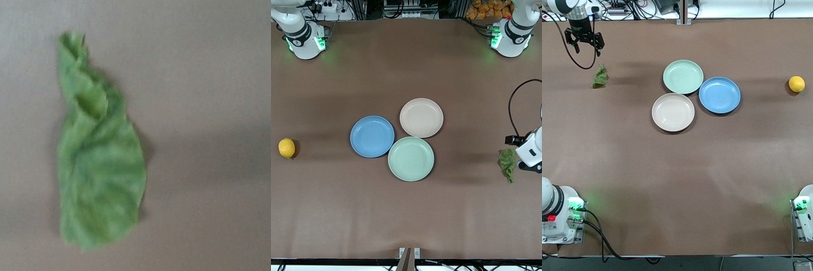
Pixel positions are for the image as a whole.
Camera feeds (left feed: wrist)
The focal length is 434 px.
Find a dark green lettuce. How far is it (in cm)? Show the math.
Location: (96, 167)
Edges: (58, 140), (139, 140)
Span in the image = 139 - 58 = 81 px
Actual span ~ 5.7 cm
Depth = focal length * actual span / span in the image = 434 * 5.7 / 81 = 30.5 cm
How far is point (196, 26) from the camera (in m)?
0.287
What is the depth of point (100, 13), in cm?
28.8
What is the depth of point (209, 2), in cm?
28.2
